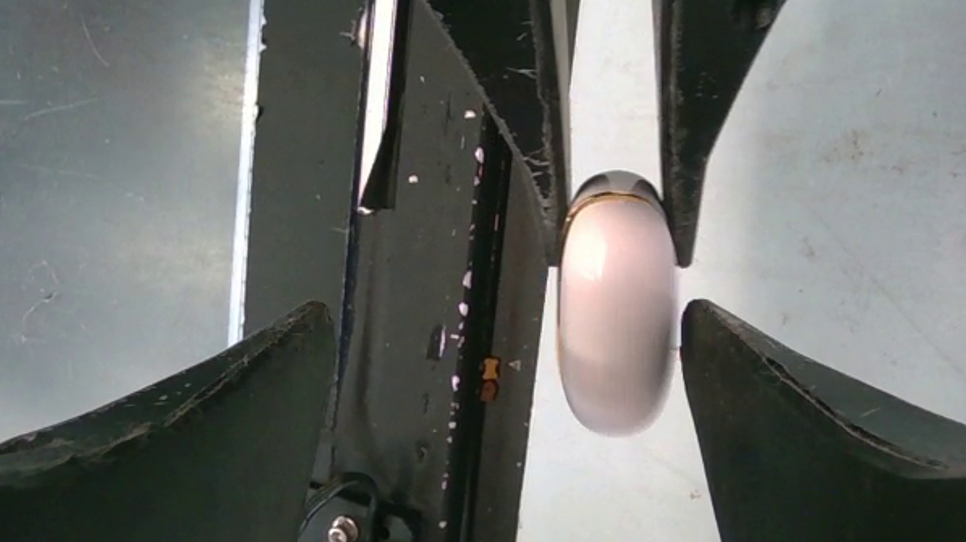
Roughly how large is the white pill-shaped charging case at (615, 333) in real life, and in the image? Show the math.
True size ~ 5.5 cm
Endpoints: (612, 434), (620, 172)
Apparent size = sqrt((620 - 612)**2 + (434 - 172)**2) = 262 px
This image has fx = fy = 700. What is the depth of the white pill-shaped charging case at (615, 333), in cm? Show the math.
Depth = focal length * true size / apparent size = 700 * 5.5 / 262 = 14.7 cm
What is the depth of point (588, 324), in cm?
14.1
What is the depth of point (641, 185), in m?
0.147
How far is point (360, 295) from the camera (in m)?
0.323
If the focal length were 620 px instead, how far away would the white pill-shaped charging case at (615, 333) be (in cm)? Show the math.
Depth = focal length * true size / apparent size = 620 * 5.5 / 262 = 13.0 cm
